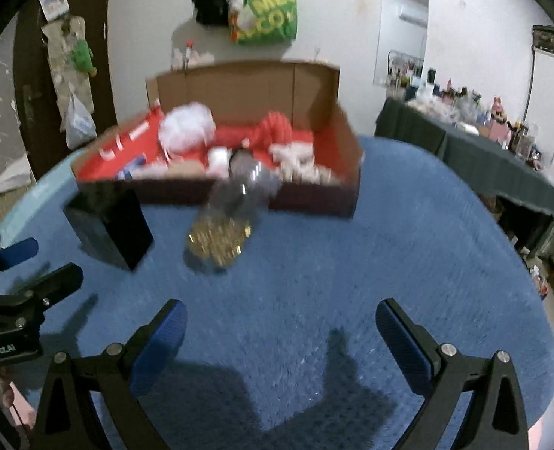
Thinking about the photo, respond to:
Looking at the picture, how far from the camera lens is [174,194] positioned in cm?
21.6

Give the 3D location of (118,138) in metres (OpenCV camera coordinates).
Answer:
(-0.264, -0.147, 0.296)

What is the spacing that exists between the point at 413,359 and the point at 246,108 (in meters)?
0.440

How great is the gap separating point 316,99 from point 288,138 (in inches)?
5.15

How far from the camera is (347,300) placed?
0.151m

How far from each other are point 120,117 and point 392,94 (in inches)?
71.94

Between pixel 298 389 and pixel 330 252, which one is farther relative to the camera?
pixel 330 252

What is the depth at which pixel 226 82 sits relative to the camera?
360mm

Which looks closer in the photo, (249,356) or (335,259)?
(249,356)

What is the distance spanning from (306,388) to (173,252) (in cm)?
14.8

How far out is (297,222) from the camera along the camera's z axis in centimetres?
21.4

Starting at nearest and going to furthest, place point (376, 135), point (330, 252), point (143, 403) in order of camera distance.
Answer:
1. point (143, 403)
2. point (330, 252)
3. point (376, 135)

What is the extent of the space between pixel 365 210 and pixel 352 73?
117.5 cm

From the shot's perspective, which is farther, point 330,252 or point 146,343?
point 330,252

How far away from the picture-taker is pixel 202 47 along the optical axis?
974 millimetres

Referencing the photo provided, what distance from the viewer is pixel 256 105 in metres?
0.386

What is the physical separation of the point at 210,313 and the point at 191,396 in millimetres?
59

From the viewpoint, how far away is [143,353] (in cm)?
6.2

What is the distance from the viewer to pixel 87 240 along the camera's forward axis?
153 mm

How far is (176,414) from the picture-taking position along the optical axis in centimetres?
8.7

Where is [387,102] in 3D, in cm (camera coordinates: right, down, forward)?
(61.1, -69.3, 104.8)

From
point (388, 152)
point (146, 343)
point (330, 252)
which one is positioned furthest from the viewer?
point (388, 152)

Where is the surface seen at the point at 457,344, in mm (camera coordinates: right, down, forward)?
(135, 87, 113)
